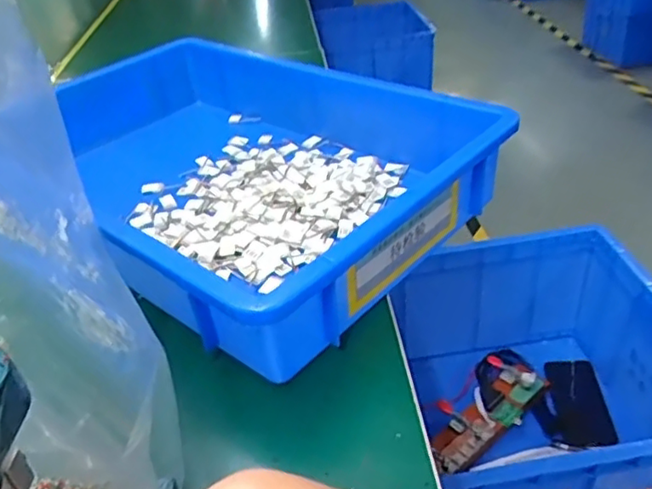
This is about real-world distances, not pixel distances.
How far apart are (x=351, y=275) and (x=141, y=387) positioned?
0.135 m

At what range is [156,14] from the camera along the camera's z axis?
155.7cm

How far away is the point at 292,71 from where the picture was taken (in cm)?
57.9

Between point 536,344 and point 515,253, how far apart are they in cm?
21.7

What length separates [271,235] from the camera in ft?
1.537

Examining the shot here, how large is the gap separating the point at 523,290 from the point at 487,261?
0.381 feet

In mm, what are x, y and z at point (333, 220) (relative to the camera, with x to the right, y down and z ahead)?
(6, -19, 480)

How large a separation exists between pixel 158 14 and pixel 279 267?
1330mm

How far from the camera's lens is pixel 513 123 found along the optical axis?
0.454 meters

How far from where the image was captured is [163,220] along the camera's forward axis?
51.5 centimetres

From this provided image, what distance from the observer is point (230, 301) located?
1.043 ft

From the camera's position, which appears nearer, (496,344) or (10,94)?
(10,94)

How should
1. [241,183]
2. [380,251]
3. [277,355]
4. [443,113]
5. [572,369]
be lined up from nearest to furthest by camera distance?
1. [277,355]
2. [380,251]
3. [443,113]
4. [241,183]
5. [572,369]

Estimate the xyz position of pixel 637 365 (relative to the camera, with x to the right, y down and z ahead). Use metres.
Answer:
(0.449, 0.174, 0.865)

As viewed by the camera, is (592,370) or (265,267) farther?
(592,370)

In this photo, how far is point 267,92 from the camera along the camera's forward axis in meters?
0.622

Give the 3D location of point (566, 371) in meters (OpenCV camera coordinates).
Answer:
(0.417, 0.220, 1.045)

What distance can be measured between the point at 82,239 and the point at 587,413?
0.919 m

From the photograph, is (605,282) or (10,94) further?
(605,282)

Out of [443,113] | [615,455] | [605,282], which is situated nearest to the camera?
[443,113]

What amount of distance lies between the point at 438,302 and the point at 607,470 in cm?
39.4

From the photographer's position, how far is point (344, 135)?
0.580 metres

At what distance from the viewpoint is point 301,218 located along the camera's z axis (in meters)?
0.488
